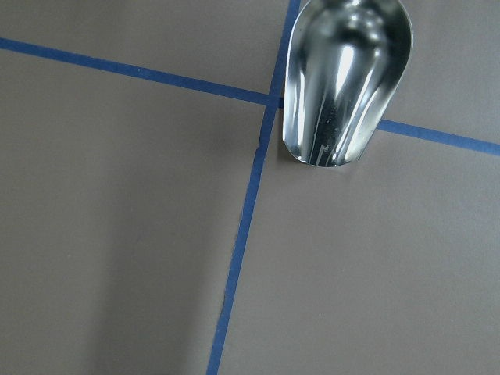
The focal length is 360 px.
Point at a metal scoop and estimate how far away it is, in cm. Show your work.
Position in the image: (349, 50)
Endpoints: (286, 79), (397, 85)
Span in the image = √((397 − 286)² + (85 − 79)²) = 111 px
Real span ≈ 9.2 cm
Distance from the camera = focal length × real span / span in the image = 360 × 9.2 / 111 = 29.8 cm
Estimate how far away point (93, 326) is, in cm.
33.5
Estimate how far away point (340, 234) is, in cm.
33.2
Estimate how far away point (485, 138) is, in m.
0.331
